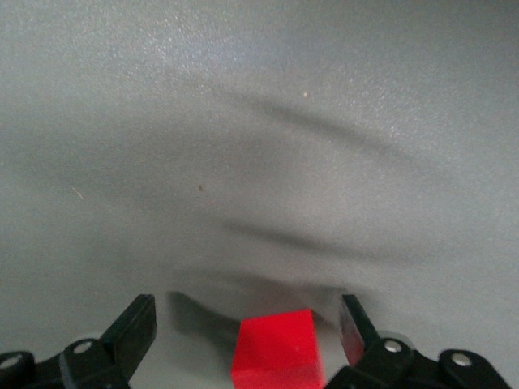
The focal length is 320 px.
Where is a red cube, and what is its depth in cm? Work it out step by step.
Pixel: (277, 349)
Edges: (235, 349), (318, 349)
Apparent size = 318 - 235 = 83 px
Real size: about 3.6 cm
Depth = focal length * real size / apparent size = 320 * 3.6 / 83 = 13.9 cm
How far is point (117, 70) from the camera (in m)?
0.137
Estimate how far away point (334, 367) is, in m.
0.157
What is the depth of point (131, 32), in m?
0.134
